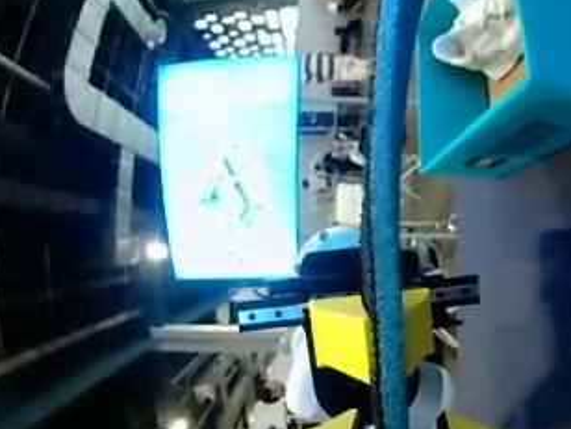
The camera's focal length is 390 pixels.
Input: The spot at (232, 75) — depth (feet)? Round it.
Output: 5 feet.
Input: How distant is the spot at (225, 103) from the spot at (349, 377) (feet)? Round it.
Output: 5 feet.
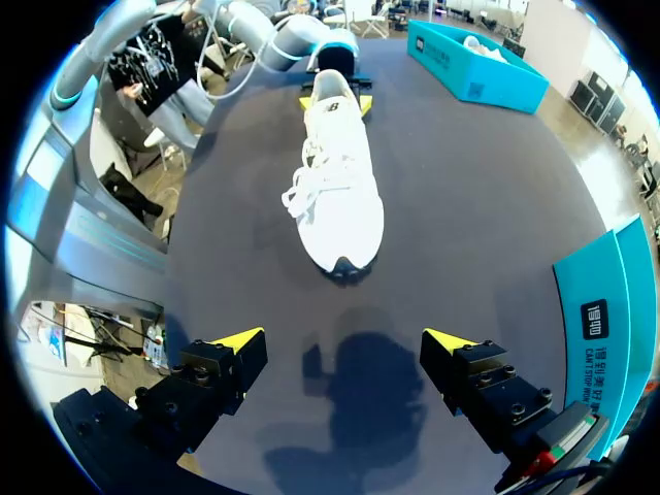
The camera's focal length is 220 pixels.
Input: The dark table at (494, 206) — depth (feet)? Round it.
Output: 1 foot.
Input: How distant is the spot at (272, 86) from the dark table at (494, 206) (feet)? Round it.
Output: 2 feet.
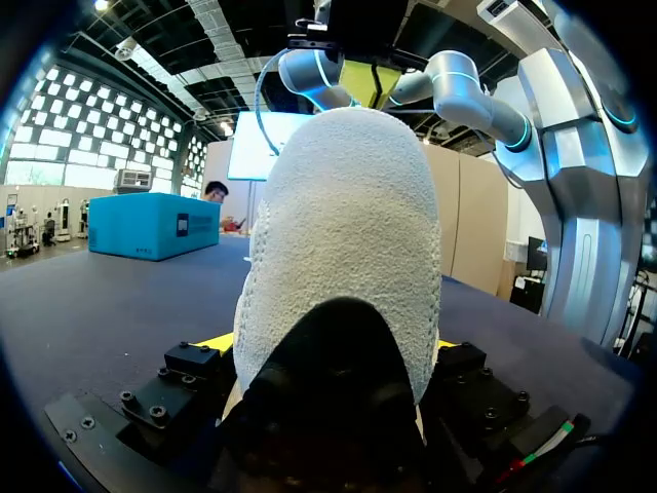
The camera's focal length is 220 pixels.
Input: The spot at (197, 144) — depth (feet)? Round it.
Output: 16 feet.
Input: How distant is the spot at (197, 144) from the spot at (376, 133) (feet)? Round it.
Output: 23 feet.
